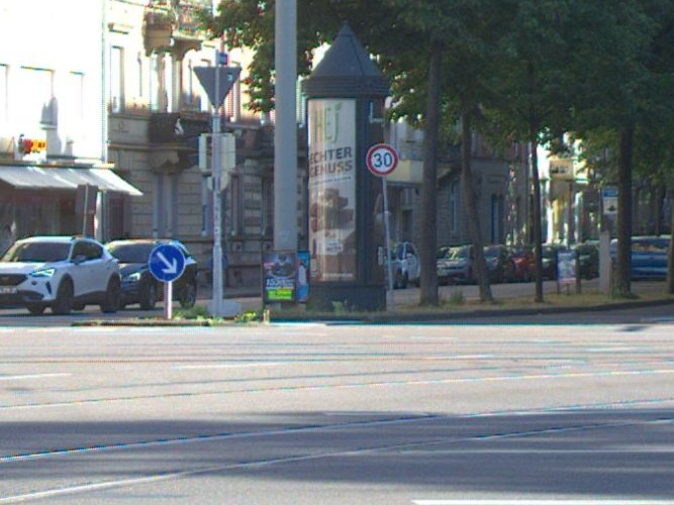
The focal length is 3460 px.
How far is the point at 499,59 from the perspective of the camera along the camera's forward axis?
73.9 metres

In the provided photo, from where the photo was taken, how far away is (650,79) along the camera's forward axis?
74.8 metres

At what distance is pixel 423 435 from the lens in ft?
70.7

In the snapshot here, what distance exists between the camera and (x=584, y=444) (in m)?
21.0

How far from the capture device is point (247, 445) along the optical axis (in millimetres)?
20660
